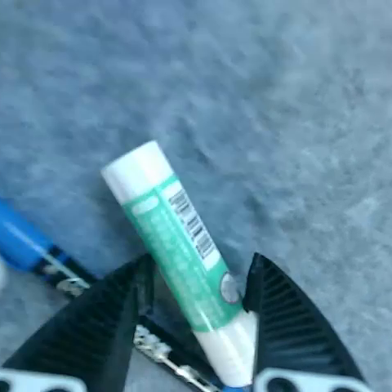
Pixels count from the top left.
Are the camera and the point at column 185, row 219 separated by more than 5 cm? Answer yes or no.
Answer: yes
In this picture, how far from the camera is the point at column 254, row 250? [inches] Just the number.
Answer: 5.1
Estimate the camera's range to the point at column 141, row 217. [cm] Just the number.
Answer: 11.2
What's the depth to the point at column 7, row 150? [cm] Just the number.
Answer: 11.9
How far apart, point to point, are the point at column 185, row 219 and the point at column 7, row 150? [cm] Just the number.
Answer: 6.3
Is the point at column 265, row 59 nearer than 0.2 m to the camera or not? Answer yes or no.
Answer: yes
